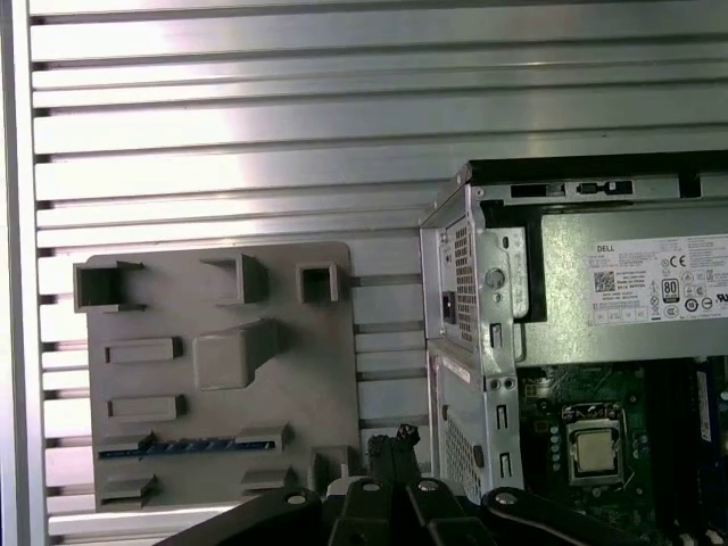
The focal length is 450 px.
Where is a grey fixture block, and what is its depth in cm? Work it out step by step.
Location: (229, 357)
Edges: (229, 329), (244, 387)
Size in pixels = sqrt((244 - 229)**2 + (387 - 329)**2) = 60 px
True size ~ 3.1 cm
Distance from the camera = focal length * true size / size in pixels = 450 * 3.1 / 60 = 23.2 cm
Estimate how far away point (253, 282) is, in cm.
35.5
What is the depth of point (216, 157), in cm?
38.1
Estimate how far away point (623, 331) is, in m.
0.225
